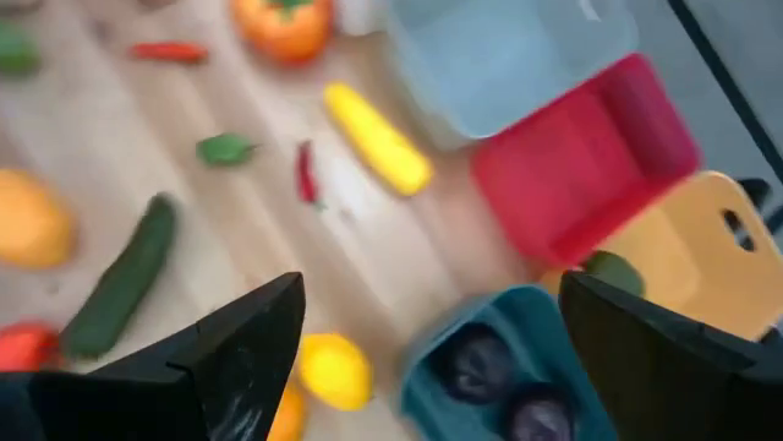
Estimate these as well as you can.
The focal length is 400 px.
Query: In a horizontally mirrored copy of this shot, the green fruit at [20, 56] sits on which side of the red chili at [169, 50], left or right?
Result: Right
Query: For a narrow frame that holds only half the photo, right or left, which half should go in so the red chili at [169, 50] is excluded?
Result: Right
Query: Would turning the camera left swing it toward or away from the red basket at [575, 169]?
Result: Away from
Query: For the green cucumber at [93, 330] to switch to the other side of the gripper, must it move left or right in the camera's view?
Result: Right
